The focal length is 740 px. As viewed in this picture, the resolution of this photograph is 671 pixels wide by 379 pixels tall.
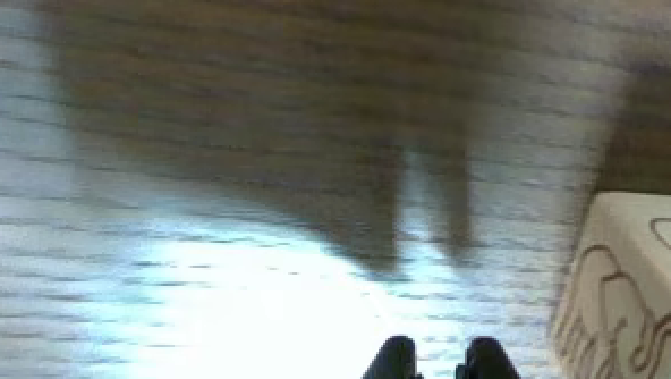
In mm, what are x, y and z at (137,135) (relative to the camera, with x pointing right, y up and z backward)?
(-24, 7, -95)

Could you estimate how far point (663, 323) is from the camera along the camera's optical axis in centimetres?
8.4

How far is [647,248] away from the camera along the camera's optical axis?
90 mm

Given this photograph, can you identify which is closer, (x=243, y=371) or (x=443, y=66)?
(x=443, y=66)

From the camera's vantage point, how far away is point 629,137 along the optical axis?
0.100 metres

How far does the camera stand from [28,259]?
102 mm

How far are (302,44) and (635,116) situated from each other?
0.156 feet

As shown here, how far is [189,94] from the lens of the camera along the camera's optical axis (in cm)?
9.3

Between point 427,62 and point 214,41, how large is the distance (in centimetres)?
2.6

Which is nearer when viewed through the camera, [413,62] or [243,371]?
[413,62]

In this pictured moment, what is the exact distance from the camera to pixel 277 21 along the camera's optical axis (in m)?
0.089

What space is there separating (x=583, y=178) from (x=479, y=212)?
0.016m

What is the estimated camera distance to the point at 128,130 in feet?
0.310

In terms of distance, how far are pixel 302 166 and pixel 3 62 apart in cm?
3.7

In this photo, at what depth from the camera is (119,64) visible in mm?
90

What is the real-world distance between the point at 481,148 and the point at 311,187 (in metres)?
0.024

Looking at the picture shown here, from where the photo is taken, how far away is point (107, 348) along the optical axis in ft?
0.359

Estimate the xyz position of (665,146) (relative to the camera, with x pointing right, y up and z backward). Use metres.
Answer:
(0.048, 0.006, -0.102)

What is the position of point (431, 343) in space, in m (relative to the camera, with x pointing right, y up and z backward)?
(0.015, -0.023, -0.115)

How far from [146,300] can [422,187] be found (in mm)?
41
